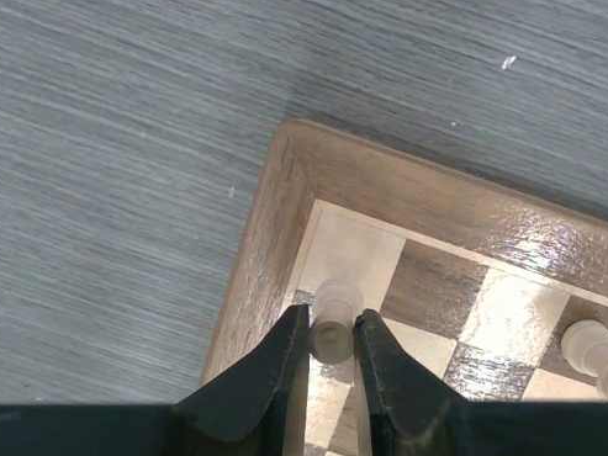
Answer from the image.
nearer of pixel x=591, y=222 and pixel x=46, y=330 = pixel x=591, y=222
nearer of pixel x=591, y=221 and pixel x=106, y=146 = pixel x=591, y=221
nearer of pixel x=313, y=38 and pixel x=387, y=393 = pixel x=387, y=393
